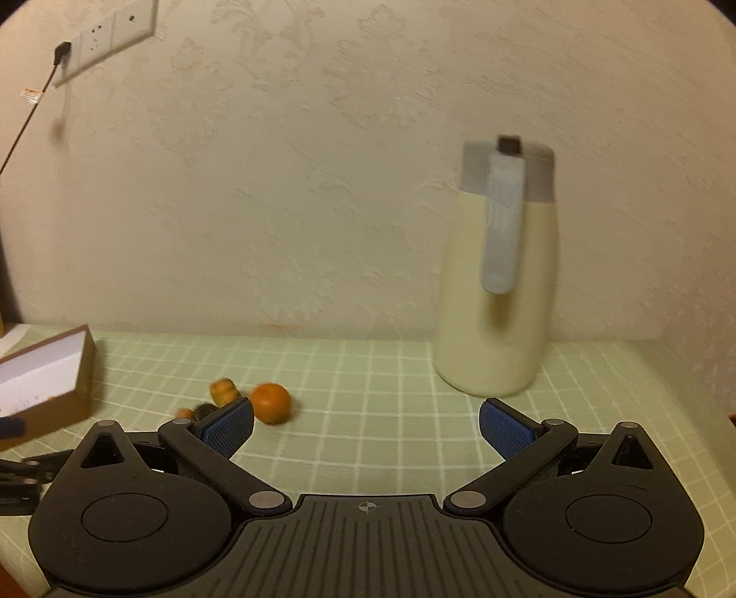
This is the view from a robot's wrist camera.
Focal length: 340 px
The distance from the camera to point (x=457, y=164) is 39 cm.
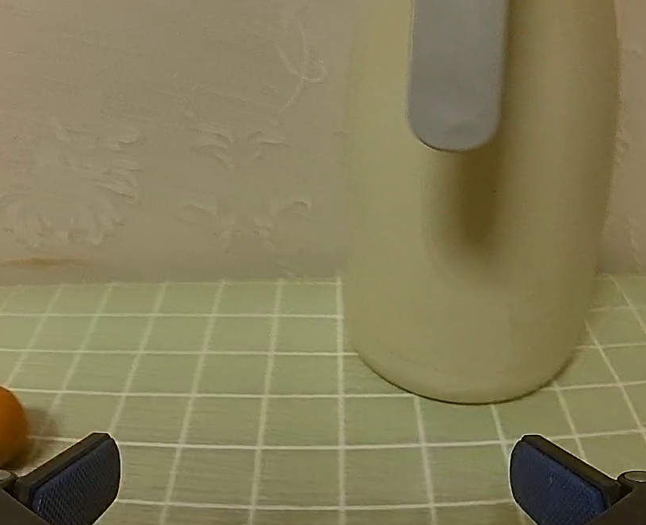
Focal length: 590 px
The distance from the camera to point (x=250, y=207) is 40 cm.
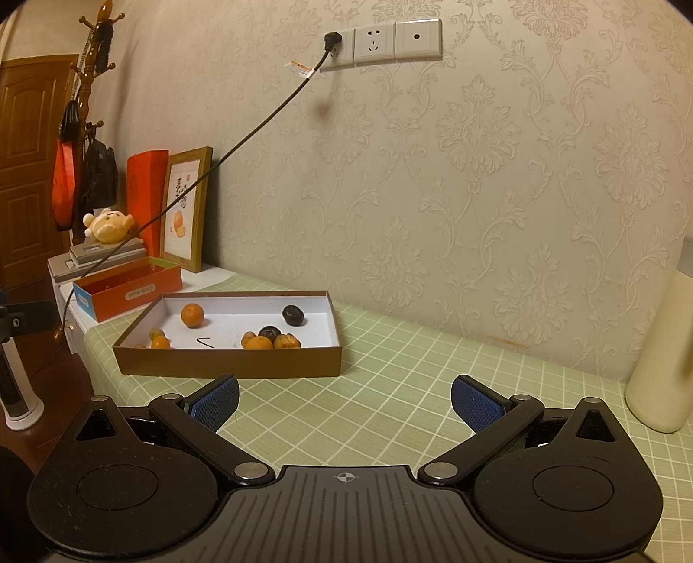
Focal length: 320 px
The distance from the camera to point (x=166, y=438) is 7 cm.
